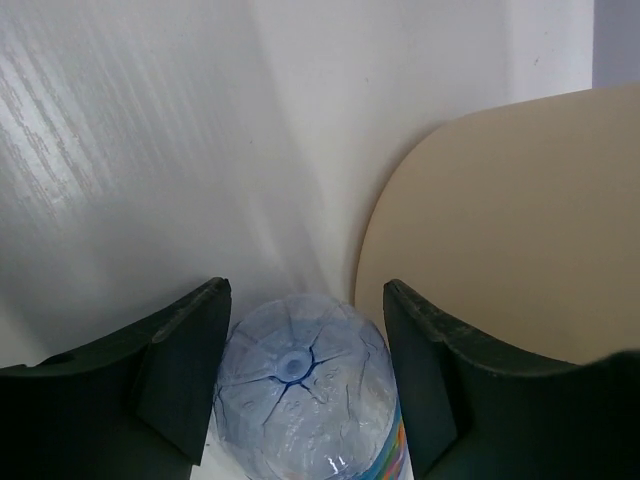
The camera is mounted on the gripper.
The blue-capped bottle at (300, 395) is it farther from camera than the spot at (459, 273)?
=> no
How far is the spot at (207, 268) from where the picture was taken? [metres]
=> roughly 0.150 m
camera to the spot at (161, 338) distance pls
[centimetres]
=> roughly 9.1 cm
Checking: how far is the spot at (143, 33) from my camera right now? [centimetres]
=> roughly 12.4 cm
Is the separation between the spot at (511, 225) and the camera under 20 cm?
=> yes
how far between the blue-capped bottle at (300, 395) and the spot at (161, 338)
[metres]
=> roughly 0.046 m
